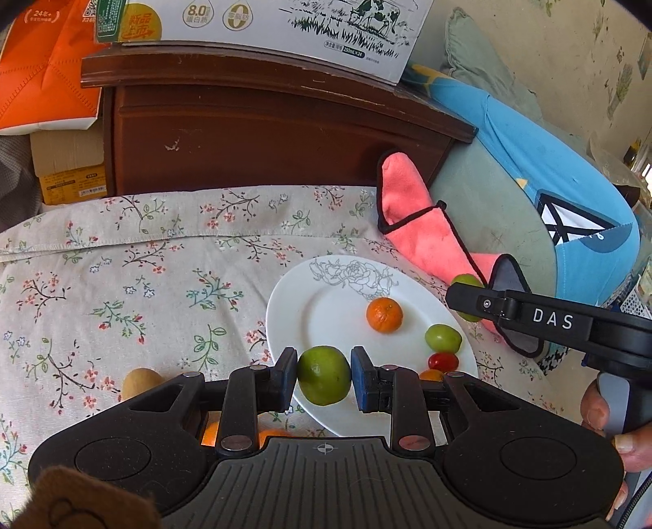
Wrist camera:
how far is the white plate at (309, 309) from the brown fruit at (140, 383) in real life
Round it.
approx. 15 cm
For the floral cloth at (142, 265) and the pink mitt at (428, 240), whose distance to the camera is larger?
the pink mitt
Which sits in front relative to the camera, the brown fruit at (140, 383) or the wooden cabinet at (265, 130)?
the brown fruit
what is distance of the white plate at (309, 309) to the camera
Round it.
approx. 26 cm
